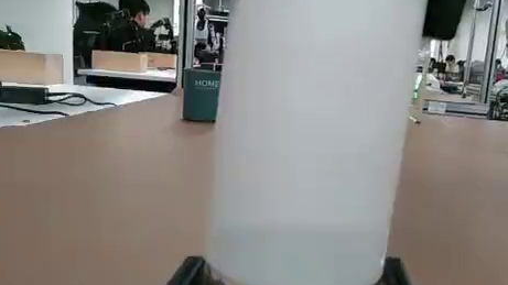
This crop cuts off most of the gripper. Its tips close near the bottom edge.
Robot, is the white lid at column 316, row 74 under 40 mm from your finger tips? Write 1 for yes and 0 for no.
0
